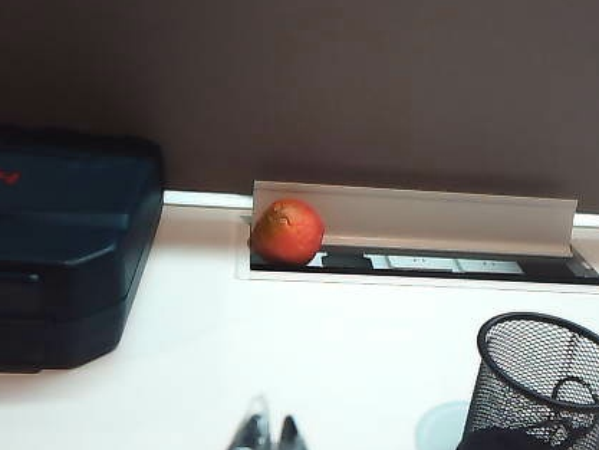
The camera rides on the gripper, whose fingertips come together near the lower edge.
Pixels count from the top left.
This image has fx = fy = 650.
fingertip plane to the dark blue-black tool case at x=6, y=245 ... 12 inches.
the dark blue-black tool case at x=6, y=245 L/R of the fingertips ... Left.
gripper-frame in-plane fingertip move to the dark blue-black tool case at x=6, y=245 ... Left 9 inches, down 7 inches.
